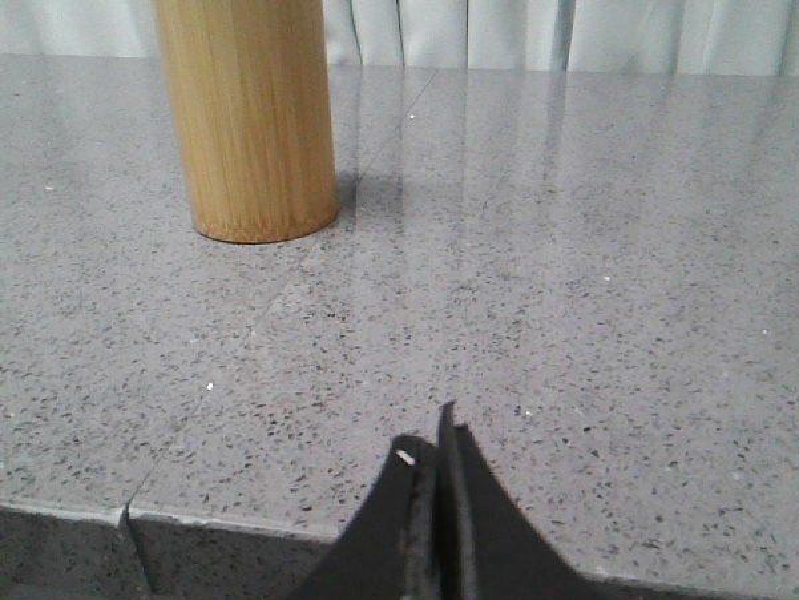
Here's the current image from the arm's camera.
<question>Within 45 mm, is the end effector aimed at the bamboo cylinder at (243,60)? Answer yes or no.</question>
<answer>no</answer>
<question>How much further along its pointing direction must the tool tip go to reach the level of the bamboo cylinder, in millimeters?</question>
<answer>216 mm</answer>
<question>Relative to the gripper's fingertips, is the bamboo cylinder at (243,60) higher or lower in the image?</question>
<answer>higher</answer>
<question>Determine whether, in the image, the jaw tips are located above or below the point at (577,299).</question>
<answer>below</answer>
